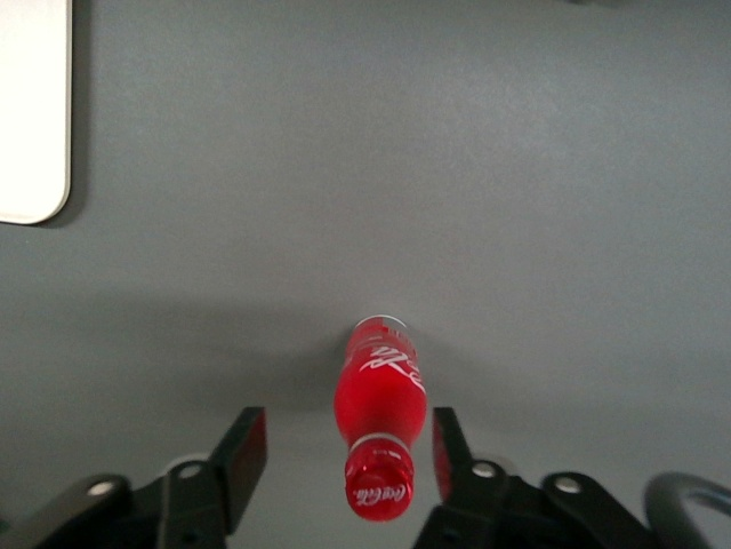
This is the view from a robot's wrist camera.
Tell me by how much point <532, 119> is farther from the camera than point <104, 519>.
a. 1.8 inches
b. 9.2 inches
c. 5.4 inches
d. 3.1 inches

b. 9.2 inches

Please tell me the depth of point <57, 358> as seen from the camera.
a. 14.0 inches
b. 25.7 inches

a. 14.0 inches

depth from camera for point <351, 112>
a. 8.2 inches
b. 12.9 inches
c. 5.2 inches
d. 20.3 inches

b. 12.9 inches

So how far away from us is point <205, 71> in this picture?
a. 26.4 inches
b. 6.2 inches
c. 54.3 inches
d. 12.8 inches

d. 12.8 inches

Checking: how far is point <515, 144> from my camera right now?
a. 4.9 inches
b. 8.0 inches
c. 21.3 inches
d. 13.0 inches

d. 13.0 inches

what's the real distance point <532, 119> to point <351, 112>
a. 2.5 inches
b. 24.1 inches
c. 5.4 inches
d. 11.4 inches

c. 5.4 inches

